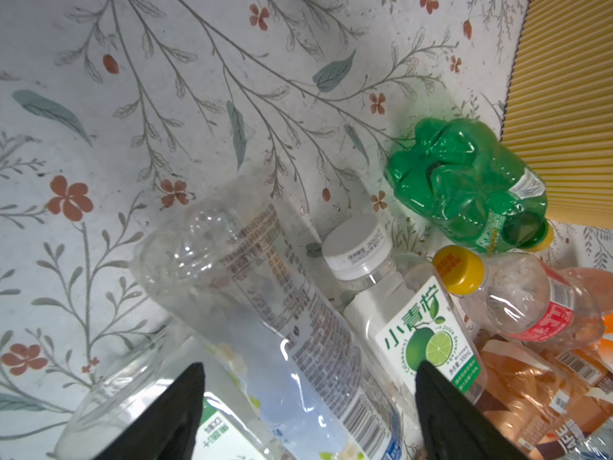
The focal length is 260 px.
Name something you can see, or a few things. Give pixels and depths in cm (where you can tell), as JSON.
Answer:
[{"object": "clear bottle", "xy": [259, 303]}, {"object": "lime-label bottle", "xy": [414, 326], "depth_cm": 16.1}, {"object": "bin wall", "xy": [596, 100], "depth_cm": 16.4}, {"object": "green bottle", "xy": [466, 186], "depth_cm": 15.2}]

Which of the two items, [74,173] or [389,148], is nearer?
[74,173]

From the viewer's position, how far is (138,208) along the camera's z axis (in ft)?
0.452

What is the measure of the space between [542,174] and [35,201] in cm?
32.1

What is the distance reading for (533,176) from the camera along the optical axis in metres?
0.173

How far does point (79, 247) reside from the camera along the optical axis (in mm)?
131

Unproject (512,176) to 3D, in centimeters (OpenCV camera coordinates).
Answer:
(13.4, -3.2, 16.6)

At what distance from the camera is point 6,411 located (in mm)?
130

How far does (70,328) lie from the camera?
134 millimetres

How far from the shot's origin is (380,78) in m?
0.176

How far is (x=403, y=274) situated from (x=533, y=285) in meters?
0.097

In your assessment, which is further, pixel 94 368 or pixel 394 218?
pixel 394 218

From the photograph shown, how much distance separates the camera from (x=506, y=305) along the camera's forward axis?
181 mm

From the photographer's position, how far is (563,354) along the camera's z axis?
233mm

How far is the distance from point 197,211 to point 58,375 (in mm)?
106

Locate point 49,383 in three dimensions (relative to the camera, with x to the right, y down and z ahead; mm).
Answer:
(-133, 74, 135)

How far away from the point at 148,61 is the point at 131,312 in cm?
12.4

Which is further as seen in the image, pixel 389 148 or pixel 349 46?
pixel 389 148
